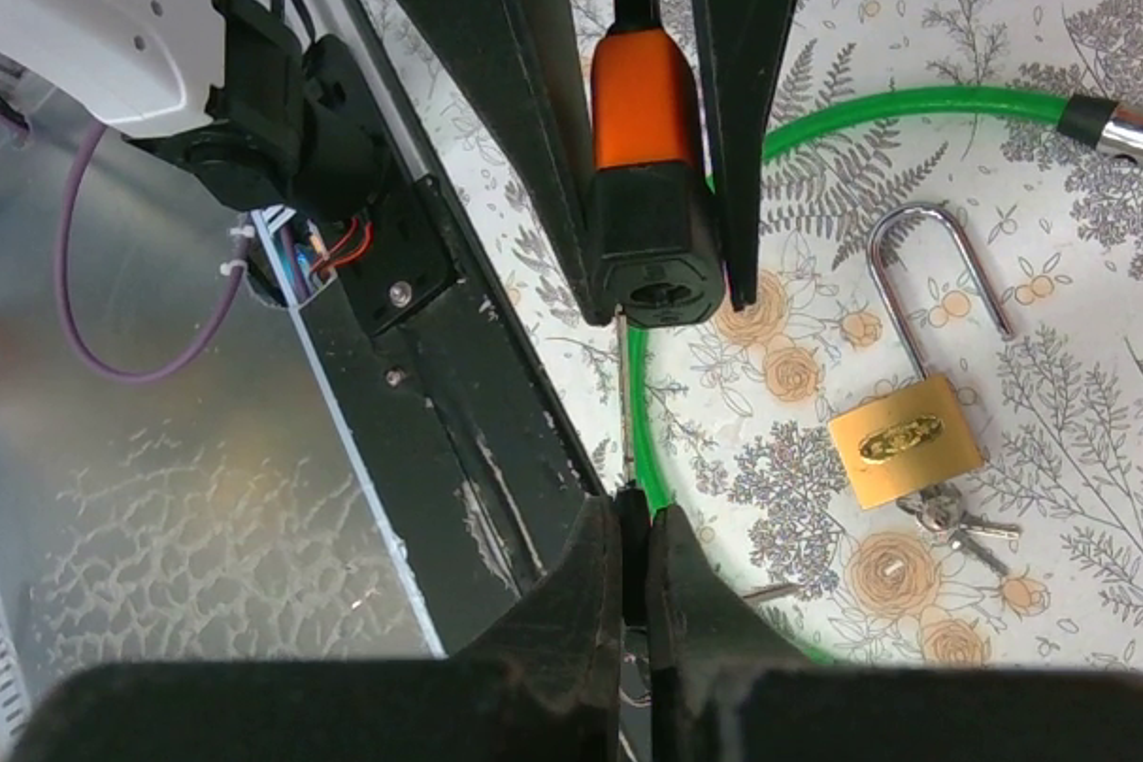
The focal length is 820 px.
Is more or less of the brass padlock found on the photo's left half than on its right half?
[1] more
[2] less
[2]
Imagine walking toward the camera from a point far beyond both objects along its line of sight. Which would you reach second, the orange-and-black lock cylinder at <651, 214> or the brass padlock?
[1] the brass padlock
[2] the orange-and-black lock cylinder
[2]
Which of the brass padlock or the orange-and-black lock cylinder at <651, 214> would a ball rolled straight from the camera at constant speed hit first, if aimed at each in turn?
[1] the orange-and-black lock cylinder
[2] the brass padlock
[1]
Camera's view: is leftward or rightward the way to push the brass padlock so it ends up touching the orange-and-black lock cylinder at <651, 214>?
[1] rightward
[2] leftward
[2]
